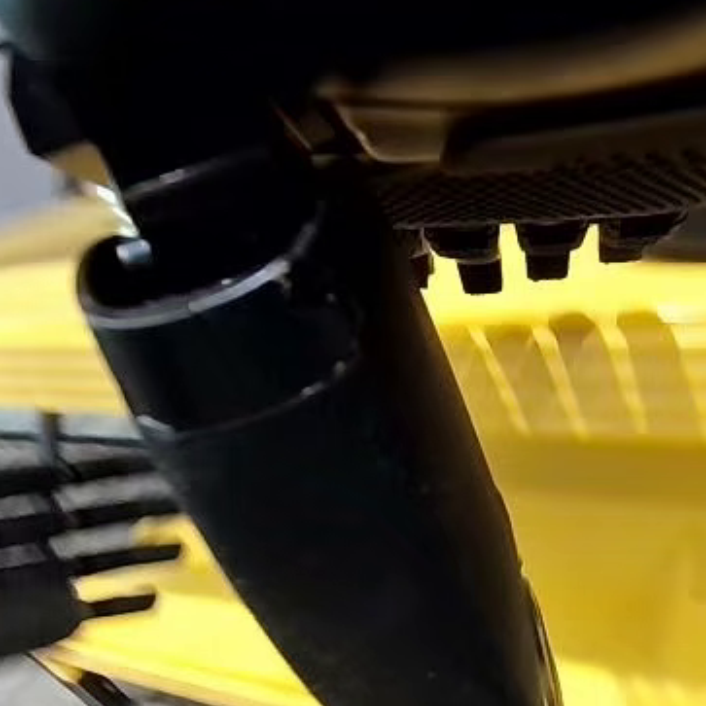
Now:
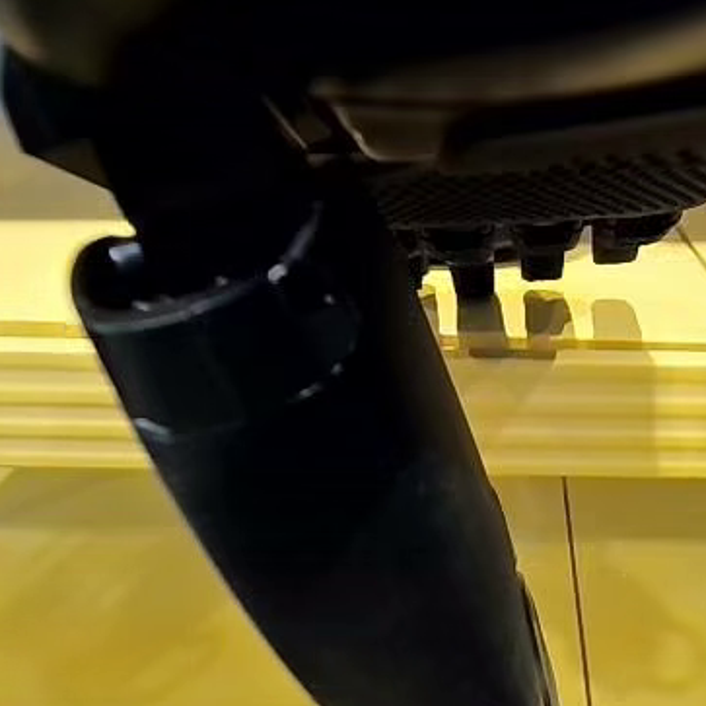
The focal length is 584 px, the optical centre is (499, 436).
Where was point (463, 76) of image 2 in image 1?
on the gripper
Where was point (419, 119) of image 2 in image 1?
on the gripper
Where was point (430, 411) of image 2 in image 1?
on the gripper
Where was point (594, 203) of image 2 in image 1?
on the gripper
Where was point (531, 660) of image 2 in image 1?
on the gripper
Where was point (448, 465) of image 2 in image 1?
on the gripper
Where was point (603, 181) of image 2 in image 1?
on the gripper
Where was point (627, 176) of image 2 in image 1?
on the gripper
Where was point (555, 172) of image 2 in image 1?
on the gripper
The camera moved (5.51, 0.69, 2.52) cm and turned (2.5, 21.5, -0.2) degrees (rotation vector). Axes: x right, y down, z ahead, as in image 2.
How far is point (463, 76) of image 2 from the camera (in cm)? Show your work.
In image 1: it moves with the camera, so can't triangulate
Depth by eye ≈ 4.7 cm
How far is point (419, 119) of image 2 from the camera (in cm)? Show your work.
In image 1: it moves with the camera, so can't triangulate
Depth by eye ≈ 5.1 cm
